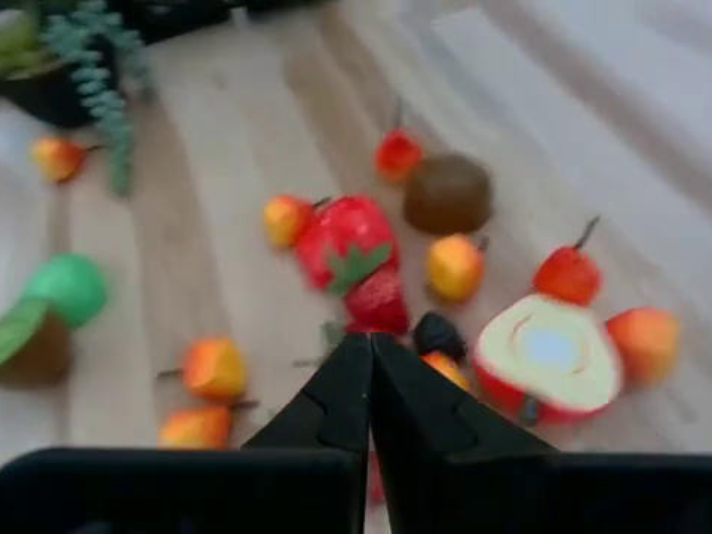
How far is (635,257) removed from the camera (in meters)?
0.259

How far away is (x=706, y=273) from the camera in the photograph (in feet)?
0.818

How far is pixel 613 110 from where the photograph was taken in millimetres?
324

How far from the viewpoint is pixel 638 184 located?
0.287m

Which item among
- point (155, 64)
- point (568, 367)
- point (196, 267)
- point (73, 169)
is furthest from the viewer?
point (155, 64)

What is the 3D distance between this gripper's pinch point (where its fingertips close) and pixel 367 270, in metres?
0.129

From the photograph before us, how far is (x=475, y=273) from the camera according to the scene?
241mm

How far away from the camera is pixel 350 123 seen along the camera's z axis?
345 mm

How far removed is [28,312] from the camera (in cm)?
23.5

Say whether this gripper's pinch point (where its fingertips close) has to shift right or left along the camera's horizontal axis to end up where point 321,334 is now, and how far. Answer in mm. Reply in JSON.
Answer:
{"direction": "left", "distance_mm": 22}

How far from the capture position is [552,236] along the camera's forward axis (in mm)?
272

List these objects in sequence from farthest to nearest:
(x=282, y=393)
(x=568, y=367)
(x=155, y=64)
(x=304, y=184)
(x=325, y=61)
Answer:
(x=155, y=64), (x=325, y=61), (x=304, y=184), (x=282, y=393), (x=568, y=367)

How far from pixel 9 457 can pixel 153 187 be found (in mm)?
185

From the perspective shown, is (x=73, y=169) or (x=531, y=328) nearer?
(x=531, y=328)

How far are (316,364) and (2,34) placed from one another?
328 mm

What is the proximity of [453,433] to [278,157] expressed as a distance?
29.4 cm

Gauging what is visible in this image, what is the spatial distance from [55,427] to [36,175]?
211 mm

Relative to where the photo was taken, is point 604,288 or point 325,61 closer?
point 604,288

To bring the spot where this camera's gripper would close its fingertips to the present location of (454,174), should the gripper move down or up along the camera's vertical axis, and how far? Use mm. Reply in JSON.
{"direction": "up", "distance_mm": 70}

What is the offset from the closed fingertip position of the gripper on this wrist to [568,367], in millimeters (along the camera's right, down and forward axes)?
(82, 21, 89)

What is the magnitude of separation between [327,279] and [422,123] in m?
0.146

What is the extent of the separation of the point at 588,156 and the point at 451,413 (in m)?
0.281

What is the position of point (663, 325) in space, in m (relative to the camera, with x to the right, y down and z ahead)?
(0.128, 0.025, 0.208)

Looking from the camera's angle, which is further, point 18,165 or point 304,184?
point 18,165

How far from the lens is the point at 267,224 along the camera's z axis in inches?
10.73

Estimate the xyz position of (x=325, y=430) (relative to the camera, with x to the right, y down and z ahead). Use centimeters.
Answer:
(-0.4, 2.1, 6.2)

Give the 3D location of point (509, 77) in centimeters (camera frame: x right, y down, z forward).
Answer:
(11.0, -13.6, 35.4)
